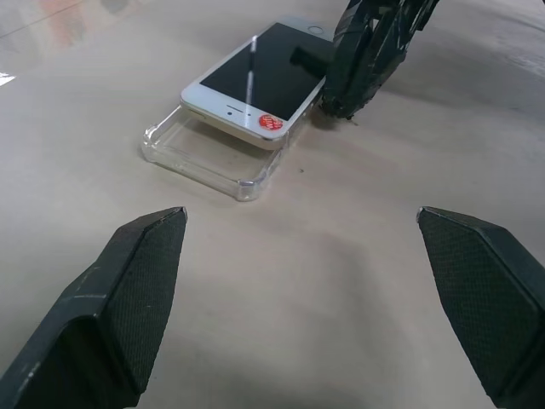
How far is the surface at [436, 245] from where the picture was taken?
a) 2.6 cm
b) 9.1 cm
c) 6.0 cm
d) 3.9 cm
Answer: b)
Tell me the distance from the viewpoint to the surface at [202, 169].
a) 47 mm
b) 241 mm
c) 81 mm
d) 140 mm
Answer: d)
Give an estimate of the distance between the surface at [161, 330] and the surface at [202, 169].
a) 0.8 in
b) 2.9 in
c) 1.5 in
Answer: b)
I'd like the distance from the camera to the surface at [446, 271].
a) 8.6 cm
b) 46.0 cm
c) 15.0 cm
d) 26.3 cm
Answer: a)
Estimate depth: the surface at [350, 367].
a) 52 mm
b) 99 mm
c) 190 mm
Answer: b)
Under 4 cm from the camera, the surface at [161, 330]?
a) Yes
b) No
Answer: b)
